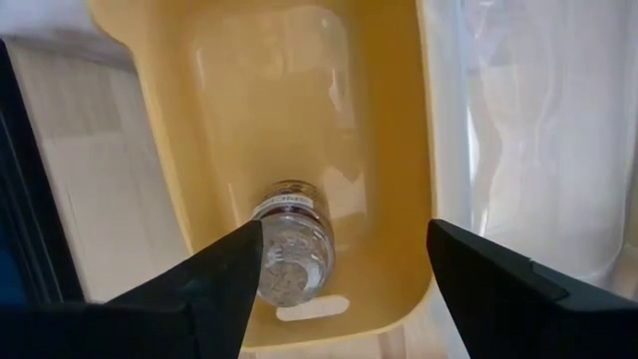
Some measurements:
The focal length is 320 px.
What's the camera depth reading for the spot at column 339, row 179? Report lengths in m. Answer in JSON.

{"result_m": 0.174}

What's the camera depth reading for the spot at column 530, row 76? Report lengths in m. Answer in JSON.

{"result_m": 0.168}

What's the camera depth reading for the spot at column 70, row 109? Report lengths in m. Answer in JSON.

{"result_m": 0.166}

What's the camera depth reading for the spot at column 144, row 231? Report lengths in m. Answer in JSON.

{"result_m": 0.182}

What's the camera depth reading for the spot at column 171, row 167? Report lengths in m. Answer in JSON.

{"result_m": 0.138}

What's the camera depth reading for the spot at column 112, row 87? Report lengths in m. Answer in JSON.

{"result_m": 0.164}

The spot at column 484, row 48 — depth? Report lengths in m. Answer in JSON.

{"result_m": 0.164}

